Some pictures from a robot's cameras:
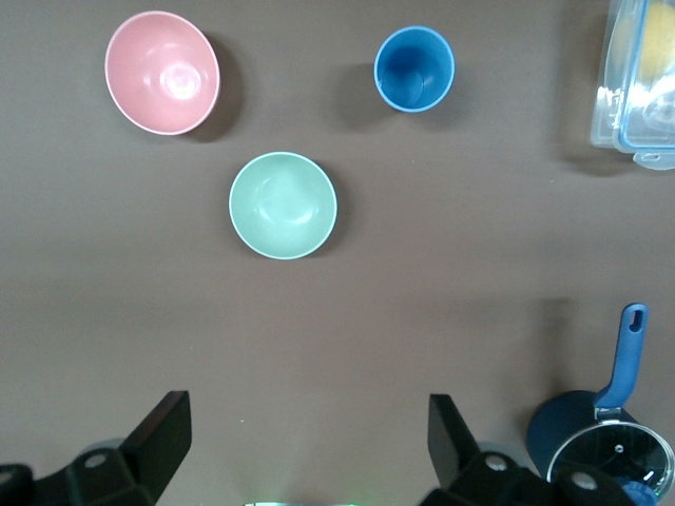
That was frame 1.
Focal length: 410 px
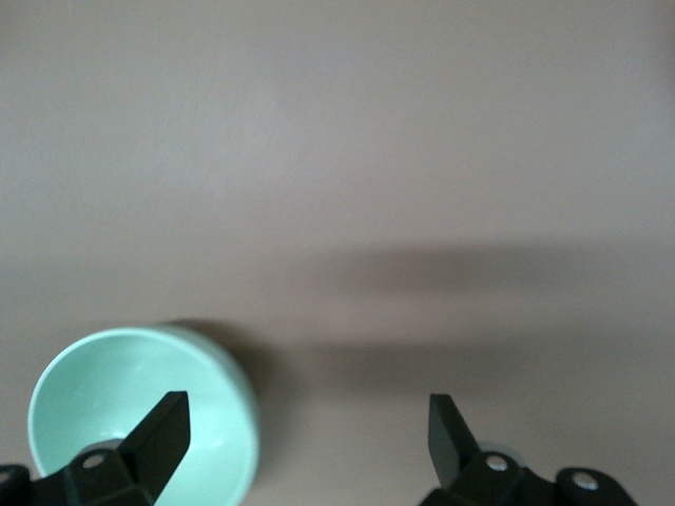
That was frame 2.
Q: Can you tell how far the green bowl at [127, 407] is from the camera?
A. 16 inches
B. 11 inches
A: B
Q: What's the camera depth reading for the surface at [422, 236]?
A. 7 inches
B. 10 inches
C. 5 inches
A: B
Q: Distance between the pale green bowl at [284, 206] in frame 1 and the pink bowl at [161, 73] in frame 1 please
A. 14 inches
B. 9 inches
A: B
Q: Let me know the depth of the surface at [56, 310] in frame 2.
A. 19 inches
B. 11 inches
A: B
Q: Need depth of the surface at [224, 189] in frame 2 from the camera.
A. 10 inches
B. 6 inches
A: A
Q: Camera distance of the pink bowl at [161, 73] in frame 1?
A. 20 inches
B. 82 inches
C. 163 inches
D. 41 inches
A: A
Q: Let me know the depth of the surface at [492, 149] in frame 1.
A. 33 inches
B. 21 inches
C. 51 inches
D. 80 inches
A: B
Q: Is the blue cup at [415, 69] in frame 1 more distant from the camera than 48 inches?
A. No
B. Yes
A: A
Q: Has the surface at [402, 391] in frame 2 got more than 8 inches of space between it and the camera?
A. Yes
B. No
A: A
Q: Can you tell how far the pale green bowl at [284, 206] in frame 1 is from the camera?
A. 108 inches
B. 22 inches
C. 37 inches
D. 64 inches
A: B
